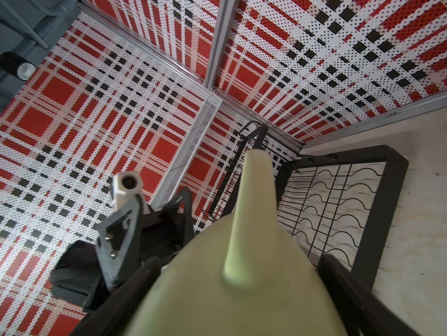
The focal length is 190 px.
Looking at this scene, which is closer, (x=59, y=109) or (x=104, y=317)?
(x=104, y=317)

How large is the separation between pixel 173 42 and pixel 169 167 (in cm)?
39.9

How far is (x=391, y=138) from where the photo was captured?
1.284ft

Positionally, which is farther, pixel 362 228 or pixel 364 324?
pixel 362 228

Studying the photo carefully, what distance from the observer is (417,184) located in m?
0.299

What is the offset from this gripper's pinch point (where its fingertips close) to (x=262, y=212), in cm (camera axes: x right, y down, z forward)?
(0.5, -3.4, -2.9)

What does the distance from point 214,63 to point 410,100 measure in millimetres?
537

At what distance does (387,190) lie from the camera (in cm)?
29.5

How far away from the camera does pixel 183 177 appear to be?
0.733 meters

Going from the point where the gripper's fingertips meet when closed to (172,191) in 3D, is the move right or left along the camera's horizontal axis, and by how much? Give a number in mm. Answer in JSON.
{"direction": "left", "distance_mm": 188}

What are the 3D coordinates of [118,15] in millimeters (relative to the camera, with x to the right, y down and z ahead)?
(-355, -489, 670)

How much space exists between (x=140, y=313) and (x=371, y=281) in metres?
0.359

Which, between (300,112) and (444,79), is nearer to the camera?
(444,79)

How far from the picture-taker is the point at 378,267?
28.4 centimetres

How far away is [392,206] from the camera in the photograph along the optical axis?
29.5 centimetres

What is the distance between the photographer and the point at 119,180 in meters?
0.290

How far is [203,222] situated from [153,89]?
51.5 centimetres

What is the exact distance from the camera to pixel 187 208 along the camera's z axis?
261mm

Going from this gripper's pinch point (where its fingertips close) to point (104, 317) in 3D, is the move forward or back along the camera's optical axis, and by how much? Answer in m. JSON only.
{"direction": "back", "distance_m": 0.031}

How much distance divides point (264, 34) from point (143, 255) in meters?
0.501

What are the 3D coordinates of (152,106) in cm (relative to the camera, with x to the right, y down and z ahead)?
(-26.7, -22.1, 73.9)

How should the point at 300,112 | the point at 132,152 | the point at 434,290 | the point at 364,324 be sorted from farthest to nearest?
the point at 132,152 → the point at 300,112 → the point at 434,290 → the point at 364,324

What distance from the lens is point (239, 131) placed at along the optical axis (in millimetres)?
774

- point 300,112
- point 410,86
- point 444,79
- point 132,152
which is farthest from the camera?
point 132,152

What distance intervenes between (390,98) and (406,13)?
0.664 ft

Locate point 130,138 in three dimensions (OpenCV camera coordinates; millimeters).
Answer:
(-337, -104, 718)

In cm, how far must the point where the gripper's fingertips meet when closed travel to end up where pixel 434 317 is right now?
32.2
